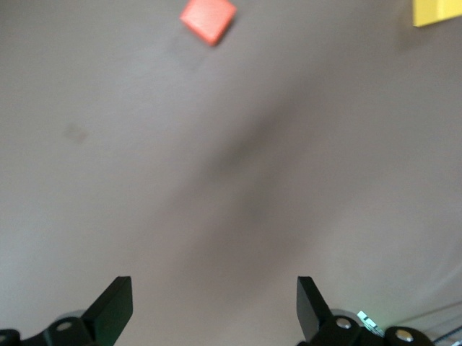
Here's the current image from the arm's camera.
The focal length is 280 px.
Q: how far are the fingertips from the block at (x=207, y=17) in centimetres? 31.9 cm.
